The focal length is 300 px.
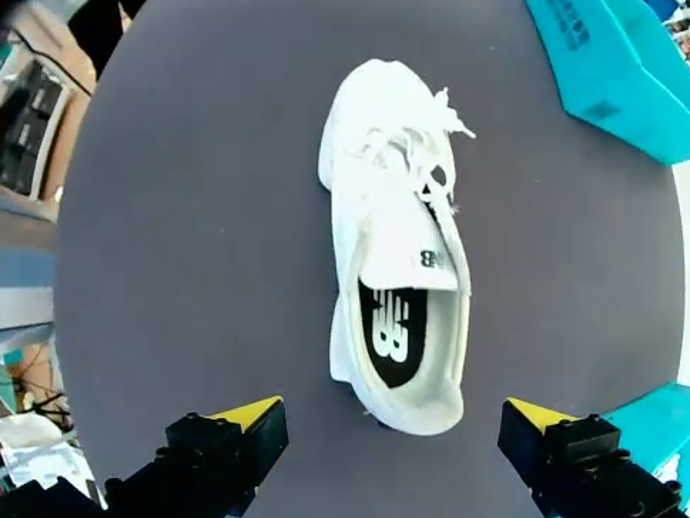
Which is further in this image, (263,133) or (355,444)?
(263,133)

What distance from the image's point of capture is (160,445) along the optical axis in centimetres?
22.8

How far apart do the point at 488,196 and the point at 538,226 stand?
0.216 feet

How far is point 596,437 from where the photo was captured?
1.81 inches

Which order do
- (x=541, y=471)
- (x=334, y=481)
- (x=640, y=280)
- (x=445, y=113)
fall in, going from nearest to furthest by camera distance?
1. (x=541, y=471)
2. (x=445, y=113)
3. (x=334, y=481)
4. (x=640, y=280)

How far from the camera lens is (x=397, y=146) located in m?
0.18

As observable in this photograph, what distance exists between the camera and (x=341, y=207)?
17.5 cm

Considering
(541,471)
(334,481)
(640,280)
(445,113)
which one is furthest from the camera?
(640,280)

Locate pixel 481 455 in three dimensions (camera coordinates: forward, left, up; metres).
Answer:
(0.239, -0.136, -0.204)

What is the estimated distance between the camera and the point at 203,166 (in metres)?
0.26

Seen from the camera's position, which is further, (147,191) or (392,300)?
(147,191)

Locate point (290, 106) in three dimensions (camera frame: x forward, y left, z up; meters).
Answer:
(0.264, 0.058, 0.149)

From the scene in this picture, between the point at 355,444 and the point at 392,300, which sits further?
the point at 355,444

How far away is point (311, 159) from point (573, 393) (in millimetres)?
382

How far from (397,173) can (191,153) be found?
0.21m

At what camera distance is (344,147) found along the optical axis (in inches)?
7.34

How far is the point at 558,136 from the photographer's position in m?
0.28

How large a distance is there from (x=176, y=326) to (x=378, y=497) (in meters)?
0.26

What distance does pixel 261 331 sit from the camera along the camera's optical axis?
24.5cm

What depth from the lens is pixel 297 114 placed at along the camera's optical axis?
10.38 inches

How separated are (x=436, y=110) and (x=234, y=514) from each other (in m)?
0.25

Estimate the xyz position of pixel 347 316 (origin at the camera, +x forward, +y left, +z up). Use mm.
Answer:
(162, -1, -31)

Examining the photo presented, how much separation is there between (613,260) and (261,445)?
411 millimetres
